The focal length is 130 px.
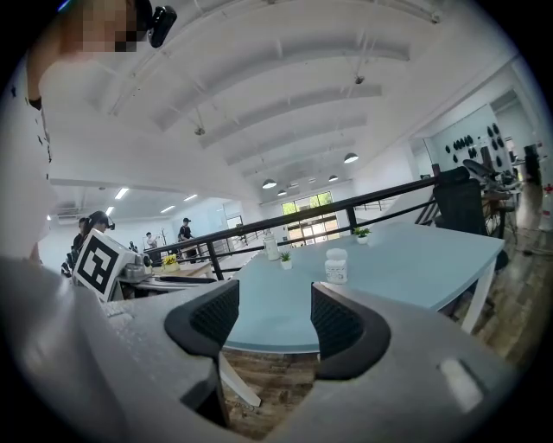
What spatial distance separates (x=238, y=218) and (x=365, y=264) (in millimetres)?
5713

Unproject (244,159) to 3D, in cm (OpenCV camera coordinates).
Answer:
(-116.4, -233.6, 481.0)

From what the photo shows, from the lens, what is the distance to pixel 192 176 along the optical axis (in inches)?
133.87

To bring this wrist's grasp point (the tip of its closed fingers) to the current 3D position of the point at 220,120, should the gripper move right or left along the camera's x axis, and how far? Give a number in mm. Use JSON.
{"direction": "left", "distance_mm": 1367}

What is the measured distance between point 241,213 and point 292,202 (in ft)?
9.003

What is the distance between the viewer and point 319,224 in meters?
7.240

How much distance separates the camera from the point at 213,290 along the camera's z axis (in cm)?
7.3

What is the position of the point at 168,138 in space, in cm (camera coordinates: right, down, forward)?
(-267.9, -203.6, 246.4)

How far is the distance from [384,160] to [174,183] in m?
6.547

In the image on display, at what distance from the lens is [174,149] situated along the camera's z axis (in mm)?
2743

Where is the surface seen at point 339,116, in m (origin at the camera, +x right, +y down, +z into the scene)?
(2.085, -3.325, 3.337)

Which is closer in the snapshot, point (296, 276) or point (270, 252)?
point (296, 276)

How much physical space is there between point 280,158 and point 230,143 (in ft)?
7.781

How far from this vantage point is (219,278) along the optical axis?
132.8 centimetres

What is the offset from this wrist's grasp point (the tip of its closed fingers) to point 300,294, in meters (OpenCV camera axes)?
(0.094, 0.203, 0.297)

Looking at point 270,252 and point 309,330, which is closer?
point 309,330

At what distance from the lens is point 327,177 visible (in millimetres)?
6386

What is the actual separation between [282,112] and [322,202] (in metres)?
4.788

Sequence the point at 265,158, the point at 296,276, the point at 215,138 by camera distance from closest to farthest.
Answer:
the point at 296,276
the point at 215,138
the point at 265,158

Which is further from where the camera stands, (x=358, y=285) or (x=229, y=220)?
(x=229, y=220)

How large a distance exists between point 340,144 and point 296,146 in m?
1.954

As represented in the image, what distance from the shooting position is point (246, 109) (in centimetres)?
265.5

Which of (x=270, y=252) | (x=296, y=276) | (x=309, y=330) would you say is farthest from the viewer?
(x=270, y=252)

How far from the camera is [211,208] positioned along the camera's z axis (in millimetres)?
5679

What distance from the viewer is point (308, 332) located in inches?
9.42

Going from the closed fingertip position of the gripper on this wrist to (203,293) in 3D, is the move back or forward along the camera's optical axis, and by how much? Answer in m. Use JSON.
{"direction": "back", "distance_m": 0.043}

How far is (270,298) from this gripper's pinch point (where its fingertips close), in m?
0.388
